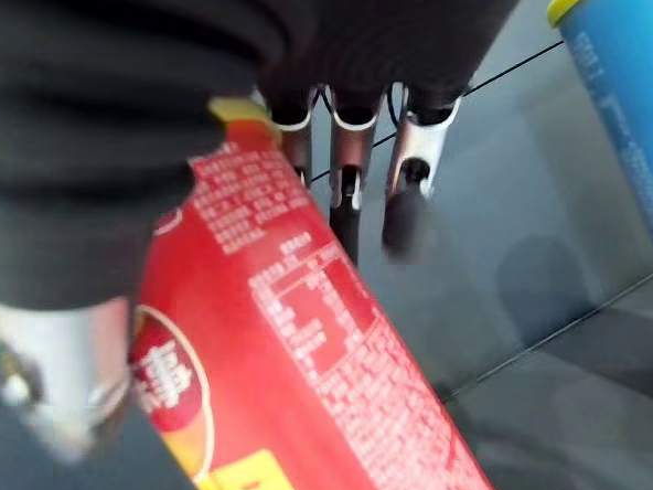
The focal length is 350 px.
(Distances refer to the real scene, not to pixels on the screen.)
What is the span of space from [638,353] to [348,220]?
0.912 feet

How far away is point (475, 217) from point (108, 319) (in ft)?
1.11

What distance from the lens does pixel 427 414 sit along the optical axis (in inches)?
3.74

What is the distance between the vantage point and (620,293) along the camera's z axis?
365mm

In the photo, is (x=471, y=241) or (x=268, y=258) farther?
(x=471, y=241)

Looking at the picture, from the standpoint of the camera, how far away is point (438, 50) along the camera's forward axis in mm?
69

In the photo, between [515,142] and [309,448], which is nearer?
[309,448]

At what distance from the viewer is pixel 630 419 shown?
0.22 metres

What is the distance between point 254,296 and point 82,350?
0.03 m

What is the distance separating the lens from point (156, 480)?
30.9 centimetres

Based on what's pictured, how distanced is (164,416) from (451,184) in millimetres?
316

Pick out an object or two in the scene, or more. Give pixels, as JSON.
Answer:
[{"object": "red can", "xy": [312, 369]}]

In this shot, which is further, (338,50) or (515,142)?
(515,142)

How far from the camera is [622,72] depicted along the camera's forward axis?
144 mm

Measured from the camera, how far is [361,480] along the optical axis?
0.260 ft

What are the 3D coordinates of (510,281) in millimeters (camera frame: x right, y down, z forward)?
(183, 37, 350)

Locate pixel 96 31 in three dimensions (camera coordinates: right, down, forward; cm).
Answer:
(-2.5, -2.3, 3.8)

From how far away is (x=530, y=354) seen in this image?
1.126ft
